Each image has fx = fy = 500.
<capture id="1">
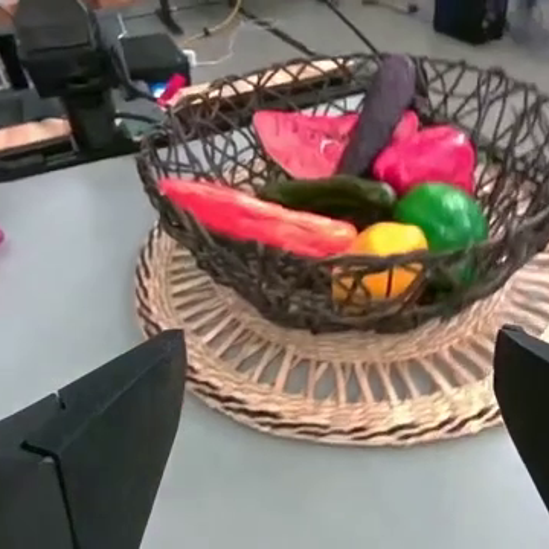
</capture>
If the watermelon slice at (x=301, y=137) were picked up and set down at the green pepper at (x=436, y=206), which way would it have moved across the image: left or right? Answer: right
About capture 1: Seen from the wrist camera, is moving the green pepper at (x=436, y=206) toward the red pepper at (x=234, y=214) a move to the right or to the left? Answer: left
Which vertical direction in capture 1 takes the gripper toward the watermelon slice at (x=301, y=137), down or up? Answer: up
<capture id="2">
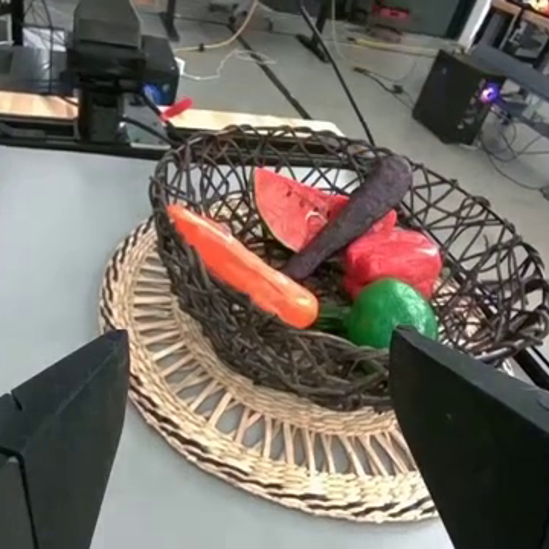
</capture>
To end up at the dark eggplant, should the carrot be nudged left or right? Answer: right
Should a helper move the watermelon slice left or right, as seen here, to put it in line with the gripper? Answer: left
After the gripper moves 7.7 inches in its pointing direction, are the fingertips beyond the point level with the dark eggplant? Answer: no
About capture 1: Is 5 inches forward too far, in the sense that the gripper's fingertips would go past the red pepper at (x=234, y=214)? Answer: no
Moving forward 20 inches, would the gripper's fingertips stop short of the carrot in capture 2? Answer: no
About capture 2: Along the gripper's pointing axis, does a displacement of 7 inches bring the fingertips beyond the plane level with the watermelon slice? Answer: no
